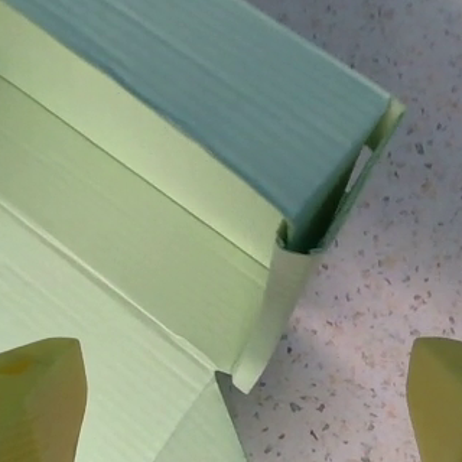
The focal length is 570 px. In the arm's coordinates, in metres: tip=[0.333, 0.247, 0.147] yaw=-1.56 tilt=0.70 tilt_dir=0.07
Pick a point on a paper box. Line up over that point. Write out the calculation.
Paper box: at (130, 178)
Where the gripper would land: (262, 324)
Gap right in the picture ~ -0.051 m
Gap up in the picture ~ 0.057 m
Picture right, in the arm's axes = (cos(yaw), sin(yaw)) = (cos(-1.56), sin(-1.56)) = (0.011, -1.000)
Picture up, in the arm's axes = (-sin(yaw), cos(yaw)) = (1.000, 0.011)
Move = gap right * picture right + gap up * picture up = -0.051 * (0.011, -1.000) + 0.057 * (1.000, 0.011) = (0.056, 0.052) m
Target = tip + move = (0.333, 0.247) + (0.056, 0.052) = (0.389, 0.299) m
Length of the move = sqrt(0.056**2 + 0.052**2) = 0.076 m
Lined up before moving (within 0.02 m)? 0.076 >= 0.02, so no
